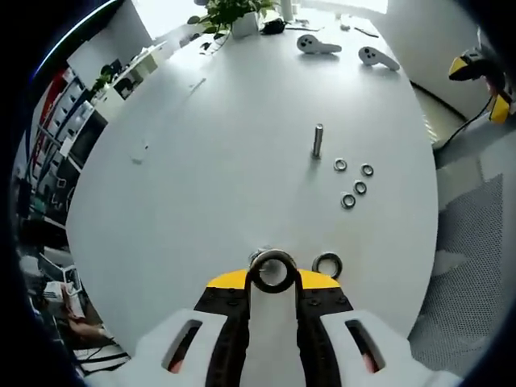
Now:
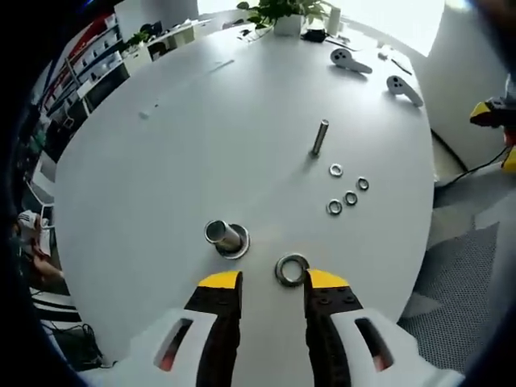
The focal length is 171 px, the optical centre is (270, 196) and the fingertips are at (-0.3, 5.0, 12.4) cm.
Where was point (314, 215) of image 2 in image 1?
[331, 214]
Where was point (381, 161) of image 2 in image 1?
[378, 141]
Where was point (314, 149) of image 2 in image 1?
[314, 151]
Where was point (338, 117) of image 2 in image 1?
[323, 105]
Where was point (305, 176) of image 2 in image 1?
[312, 179]
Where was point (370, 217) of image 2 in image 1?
[382, 201]
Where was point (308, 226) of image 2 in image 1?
[329, 225]
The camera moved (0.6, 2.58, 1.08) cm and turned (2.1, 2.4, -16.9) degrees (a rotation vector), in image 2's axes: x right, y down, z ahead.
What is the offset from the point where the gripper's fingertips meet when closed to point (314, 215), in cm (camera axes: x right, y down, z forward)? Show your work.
Match in image 1: (331, 214)
Lens distortion: small
Corrected for the turn = (331, 214) rotated by (-2.1, -2.4, 16.9) degrees = (315, 236)
Disparity in y = 236 - 215 = 21 px
Pixels from centre = 236 - 196 = 40 px
Depth = (focal length * move down - pixels from centre * move ahead) / disparity = (171 * 2.58 - 40 * 1.08) / 21 = (441.18 - 43.2) / 21 = 397.98 / 21 = 19.0 cm
Right of the camera = (x - centre x) * depth / focal length = (314 - 270) * 19.0 / 171 = 4.9 cm
Down from the camera = (y - centre y) * depth / focal length = (215 - 196) * 19.0 / 171 = 2.1 cm
From the fingertips = (right, down, depth) - fingertips = (4.9, 2.1, 19.0) - (-0.3, 5.0, 12.4) = (5.2, -2.9, 6.6) cm
Between the fingers? no
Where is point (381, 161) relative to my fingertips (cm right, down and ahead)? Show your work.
Match in image 1: (378, 141)
Lens distortion: large, but it mostly cancels out here
Corrected for the turn = (378, 141) rotated by (-2.1, -2.4, 16.9) degrees = (377, 181)
Disparity in y = 181 - 161 = 20 px
Pixels from centre = 181 - 196 = -15 px
Depth = (focal length * move down - pixels from centre * move ahead) / disparity = (171 * 2.58 - (-15) * 1.08) / 20 = (441.18 - (-16.2)) / 20 = 457.38 / 20 = 22.9 cm
Right of the camera: about 17.8 cm
Down from the camera: about -5.6 cm
From the fingertips = (right, down, depth) - fingertips = (17.8, -5.6, 22.9) - (-0.3, 5.0, 12.4) = (18.1, -10.6, 10.5) cm
Between the fingers? no
